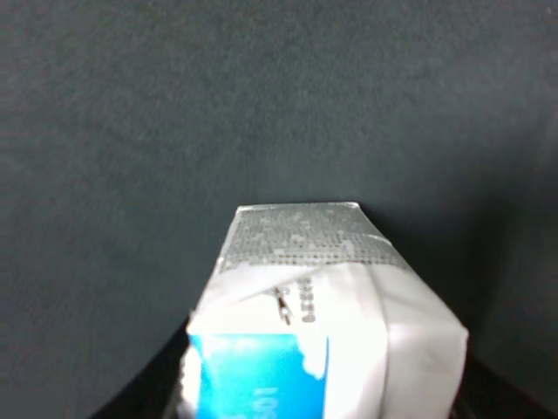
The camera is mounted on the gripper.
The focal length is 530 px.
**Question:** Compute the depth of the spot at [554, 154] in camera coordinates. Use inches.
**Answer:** Roughly 8.2 in

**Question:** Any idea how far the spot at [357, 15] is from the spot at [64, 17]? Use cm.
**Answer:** Roughly 10.4 cm

